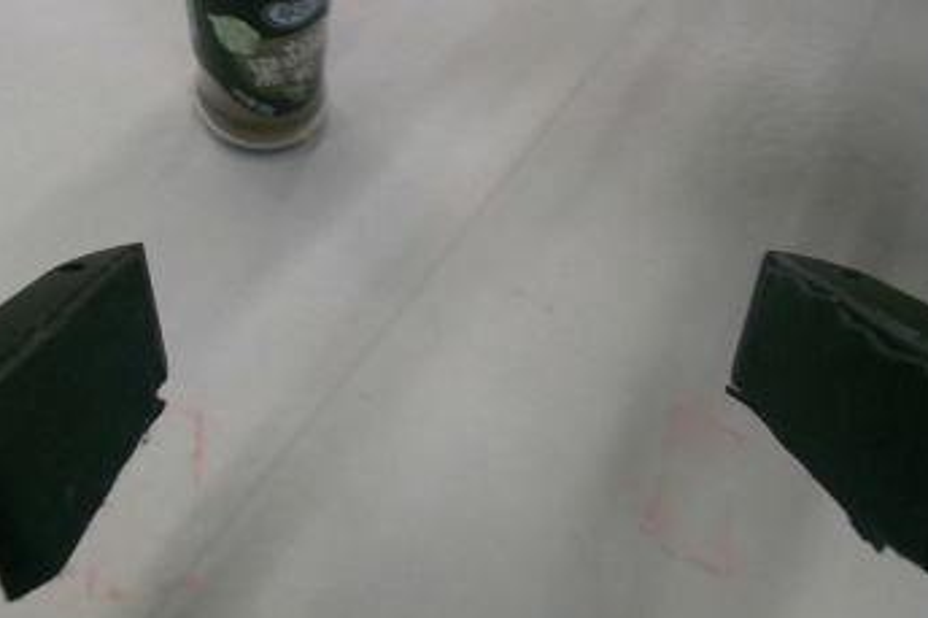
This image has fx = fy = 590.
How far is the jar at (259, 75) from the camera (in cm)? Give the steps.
Real size ≈ 3.5 cm
Edges: (198, 75), (322, 75)
Size in pixels = 322 - 198 = 124 px
Distance from the camera = focal length × real size / size in pixels = 590 × 3.5 / 124 = 16.7 cm
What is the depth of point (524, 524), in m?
0.16
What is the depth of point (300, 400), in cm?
15.9
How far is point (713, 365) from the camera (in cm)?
19.1
